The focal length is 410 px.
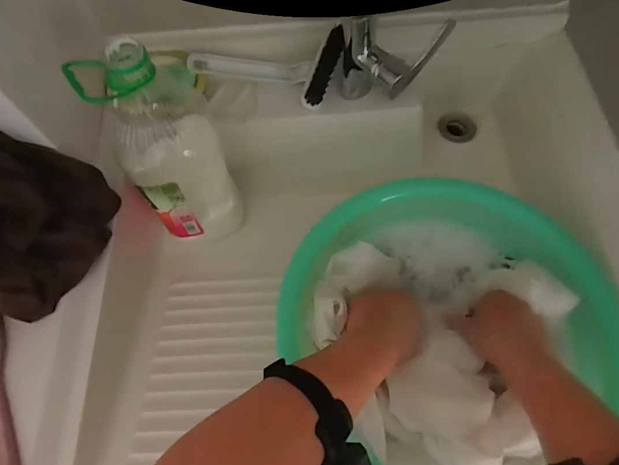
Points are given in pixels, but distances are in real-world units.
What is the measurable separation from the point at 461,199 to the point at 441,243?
6.1 centimetres

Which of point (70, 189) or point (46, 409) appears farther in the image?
point (70, 189)

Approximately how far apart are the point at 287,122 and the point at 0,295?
1.369ft

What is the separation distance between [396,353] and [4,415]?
0.389 meters

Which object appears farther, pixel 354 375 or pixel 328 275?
pixel 328 275

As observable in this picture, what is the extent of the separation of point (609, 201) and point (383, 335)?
0.328 meters

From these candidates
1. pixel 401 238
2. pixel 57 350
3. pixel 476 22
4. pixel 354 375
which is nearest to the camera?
pixel 354 375

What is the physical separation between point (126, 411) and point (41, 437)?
80 mm

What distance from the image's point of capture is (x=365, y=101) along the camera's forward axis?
0.606 m

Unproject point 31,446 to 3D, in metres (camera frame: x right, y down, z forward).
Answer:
(-0.268, 0.207, 0.393)

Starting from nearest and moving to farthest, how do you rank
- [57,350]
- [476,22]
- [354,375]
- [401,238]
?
[354,375] → [57,350] → [401,238] → [476,22]

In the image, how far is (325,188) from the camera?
67.0 cm

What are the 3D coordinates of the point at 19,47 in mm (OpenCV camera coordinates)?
(-279, -178, 395)

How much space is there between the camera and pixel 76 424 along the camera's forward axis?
414 mm

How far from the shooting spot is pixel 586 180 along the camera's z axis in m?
0.517

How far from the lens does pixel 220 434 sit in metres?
0.264

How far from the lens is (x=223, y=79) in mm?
579

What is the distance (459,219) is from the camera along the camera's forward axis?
0.521m

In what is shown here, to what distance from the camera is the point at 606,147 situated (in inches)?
19.83

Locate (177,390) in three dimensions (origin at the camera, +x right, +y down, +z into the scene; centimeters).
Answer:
(-16.1, 19.4, 49.9)

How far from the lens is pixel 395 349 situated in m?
0.403

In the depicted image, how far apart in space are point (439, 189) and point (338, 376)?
267 mm

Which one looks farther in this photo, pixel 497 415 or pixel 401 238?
pixel 401 238
